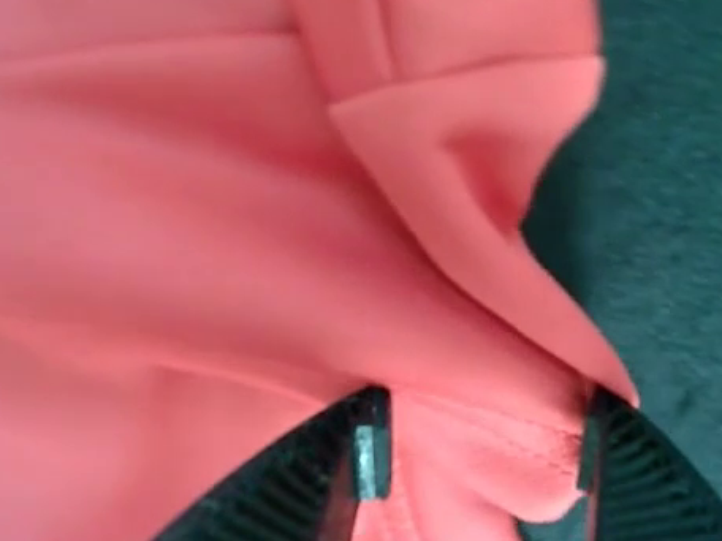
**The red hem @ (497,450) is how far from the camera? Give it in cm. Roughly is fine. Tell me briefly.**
I'd say 13 centimeters.

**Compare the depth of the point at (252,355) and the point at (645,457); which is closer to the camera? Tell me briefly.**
The point at (645,457) is nearer the lens.

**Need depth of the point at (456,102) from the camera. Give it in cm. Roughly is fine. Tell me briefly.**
That's 12 centimeters.

